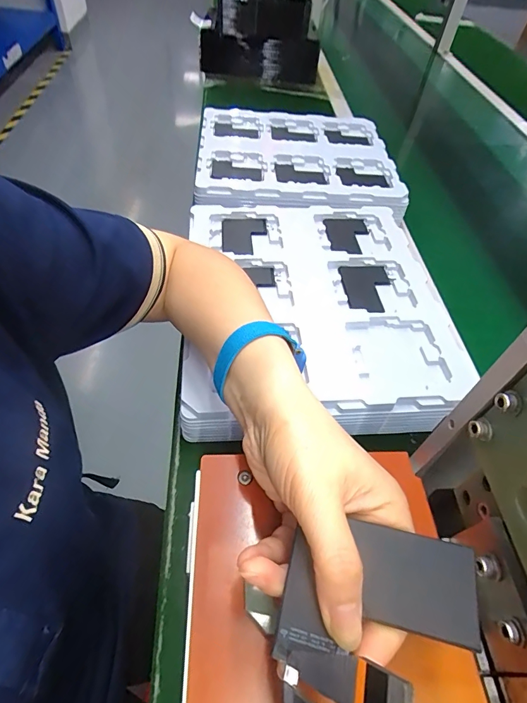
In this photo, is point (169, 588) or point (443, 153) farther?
point (443, 153)

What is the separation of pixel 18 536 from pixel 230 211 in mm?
448

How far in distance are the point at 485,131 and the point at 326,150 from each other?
0.789m

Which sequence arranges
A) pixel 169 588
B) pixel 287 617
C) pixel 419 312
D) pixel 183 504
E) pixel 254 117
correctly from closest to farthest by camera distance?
1. pixel 287 617
2. pixel 169 588
3. pixel 183 504
4. pixel 419 312
5. pixel 254 117

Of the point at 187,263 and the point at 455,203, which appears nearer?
the point at 187,263

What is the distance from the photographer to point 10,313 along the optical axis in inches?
9.21

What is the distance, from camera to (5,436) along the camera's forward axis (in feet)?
0.653

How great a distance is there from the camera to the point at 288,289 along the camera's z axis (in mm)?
445

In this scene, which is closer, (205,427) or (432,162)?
(205,427)

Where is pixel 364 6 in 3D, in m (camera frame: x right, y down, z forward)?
(0.399, -1.358, 1.551)

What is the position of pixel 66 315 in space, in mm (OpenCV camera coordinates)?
(-141, -26, 282)

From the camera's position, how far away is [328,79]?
101.4cm

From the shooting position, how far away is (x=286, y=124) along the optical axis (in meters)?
0.706

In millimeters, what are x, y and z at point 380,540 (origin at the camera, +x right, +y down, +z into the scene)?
(53, 85, 178)

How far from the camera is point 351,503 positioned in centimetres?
18.4

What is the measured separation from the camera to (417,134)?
0.924 m

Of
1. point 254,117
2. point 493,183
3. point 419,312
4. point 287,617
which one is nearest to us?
point 287,617

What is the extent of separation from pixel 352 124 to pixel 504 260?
1.667 ft

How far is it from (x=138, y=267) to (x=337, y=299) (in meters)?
0.222

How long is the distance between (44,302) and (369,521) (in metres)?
0.233

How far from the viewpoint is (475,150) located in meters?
0.840

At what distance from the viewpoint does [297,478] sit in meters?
0.172

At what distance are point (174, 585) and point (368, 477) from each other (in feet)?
0.667
